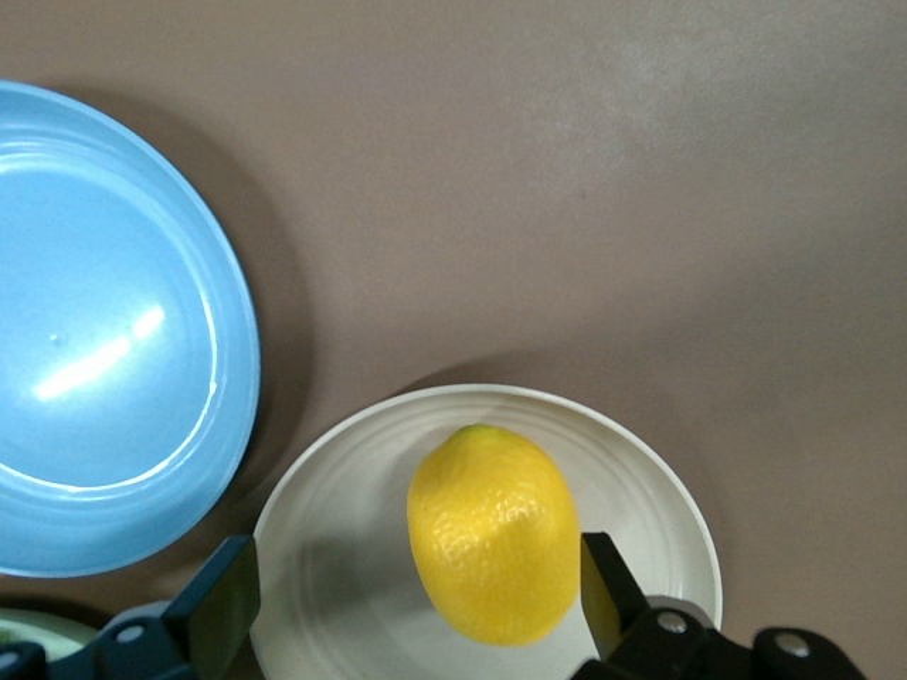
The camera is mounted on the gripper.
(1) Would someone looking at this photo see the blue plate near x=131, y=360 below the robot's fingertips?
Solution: No.
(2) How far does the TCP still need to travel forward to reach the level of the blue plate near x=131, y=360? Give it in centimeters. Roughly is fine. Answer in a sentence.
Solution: Along where the gripper points, the separation between its tips and the blue plate near x=131, y=360 is 8cm.
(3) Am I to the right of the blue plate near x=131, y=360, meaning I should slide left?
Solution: Yes
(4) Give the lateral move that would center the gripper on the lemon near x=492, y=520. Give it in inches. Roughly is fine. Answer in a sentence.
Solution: To line the gripper up with the lemon near x=492, y=520, it needs to move 1in right.
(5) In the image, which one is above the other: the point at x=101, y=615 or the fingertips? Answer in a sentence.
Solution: In the image, the fingertips are above the point at x=101, y=615.
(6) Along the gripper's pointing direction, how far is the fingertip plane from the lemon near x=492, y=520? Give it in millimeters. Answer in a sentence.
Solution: Depth-wise, along the approach, the lemon near x=492, y=520 lies in front of the fingers by 25mm.
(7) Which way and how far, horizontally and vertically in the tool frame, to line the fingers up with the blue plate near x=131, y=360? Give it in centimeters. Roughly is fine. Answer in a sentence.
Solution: The alignment correction needed for the blue plate near x=131, y=360 in the gripper's own frame is 13cm left and 4cm up.
